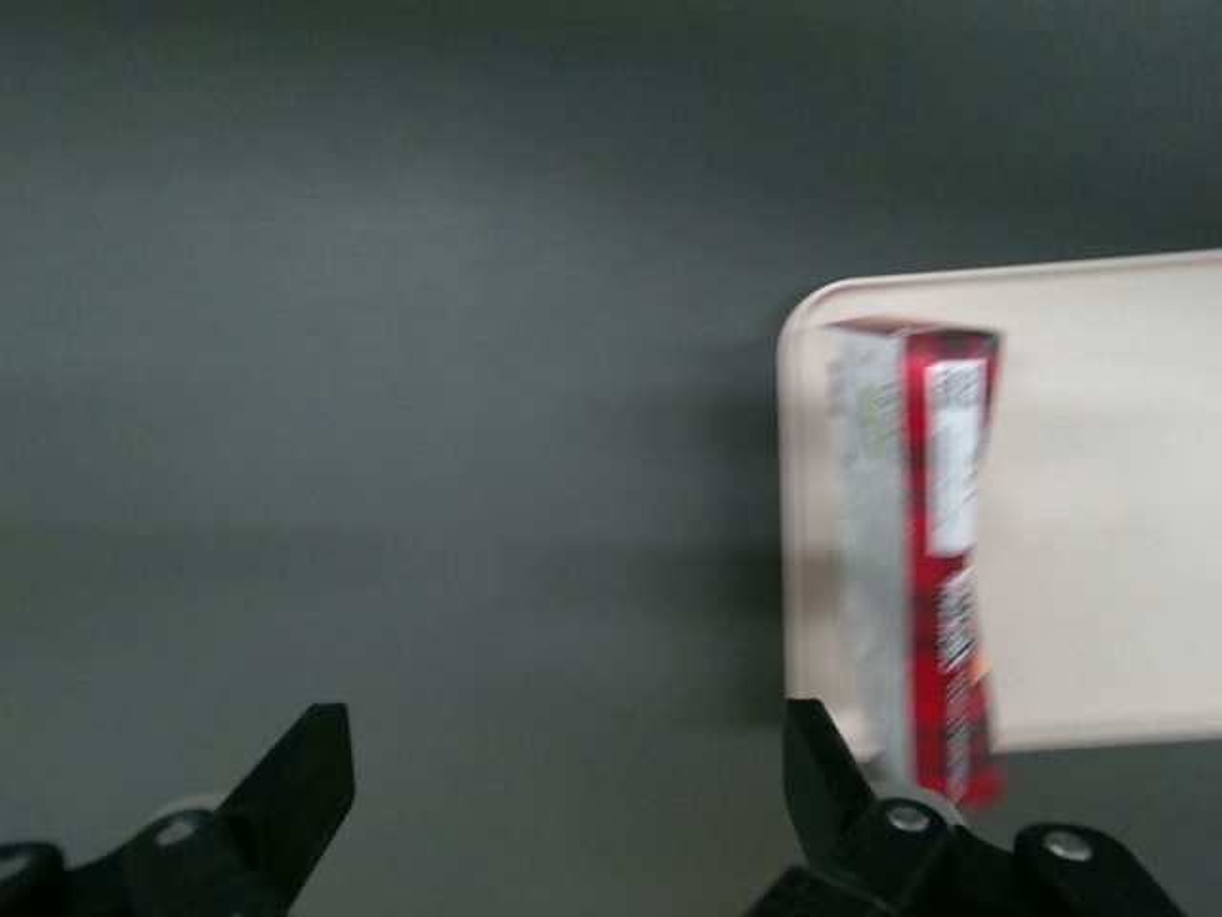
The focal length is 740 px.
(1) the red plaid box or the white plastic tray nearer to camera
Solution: The red plaid box
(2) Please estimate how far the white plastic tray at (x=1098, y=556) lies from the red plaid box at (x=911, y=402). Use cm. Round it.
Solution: 20 centimeters
